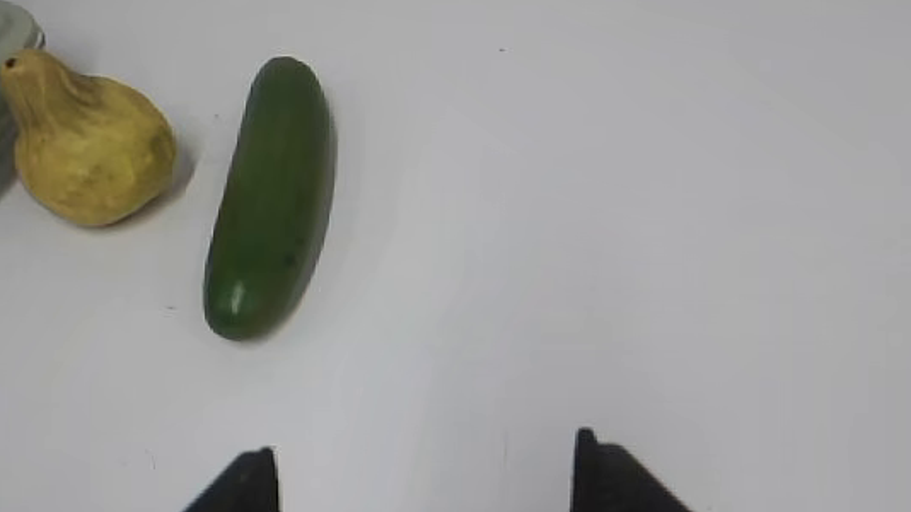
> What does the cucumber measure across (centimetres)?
roughly 5.3 cm
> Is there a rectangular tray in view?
Nope
